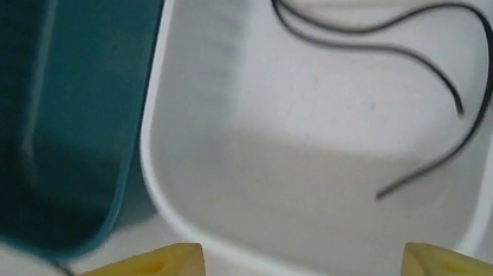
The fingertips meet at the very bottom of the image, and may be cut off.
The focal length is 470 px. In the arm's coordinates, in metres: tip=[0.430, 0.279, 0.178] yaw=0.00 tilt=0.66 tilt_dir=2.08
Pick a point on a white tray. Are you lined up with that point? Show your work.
White tray: pixel (276, 143)
Going straight down, the gripper lands at: (409, 195)
Error right in the picture ≈ -0.075 m
Error up in the picture ≈ 0.027 m
Picture right, in the arm's axes = (cos(yaw), sin(yaw)) = (cos(0.00), sin(0.00)) = (1.000, 0.000)
Picture up, in the arm's axes = (-sin(yaw), cos(yaw)) = (0.000, 1.000)
Move = error right * picture right + error up * picture up = -0.075 * (1.000, 0.000) + 0.027 * (0.000, 1.000) = (-0.075, 0.027) m
Goal = tip + move = (0.430, 0.279) + (-0.075, 0.027) = (0.355, 0.306) m
Distance to move = sqrt((-0.075)^2 + 0.027^2) = 0.080 m
Lined up (within 0.02 m)? 0.080 >= 0.02, so no
